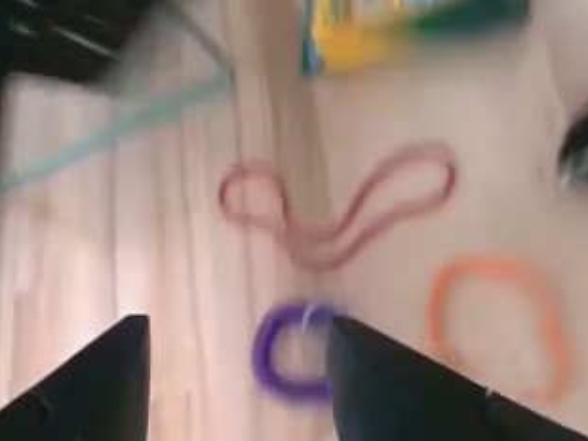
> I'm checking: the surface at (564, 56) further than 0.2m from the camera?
Yes
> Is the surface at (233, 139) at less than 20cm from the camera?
No
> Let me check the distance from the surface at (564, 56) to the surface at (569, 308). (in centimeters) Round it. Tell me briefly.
The segment joining the surface at (564, 56) and the surface at (569, 308) has a length of 11cm.
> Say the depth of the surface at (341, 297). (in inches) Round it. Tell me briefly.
The surface at (341, 297) appears at a camera distance of 12in.
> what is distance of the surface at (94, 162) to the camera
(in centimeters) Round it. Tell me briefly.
The camera sees the surface at (94, 162) at a depth of 42cm.
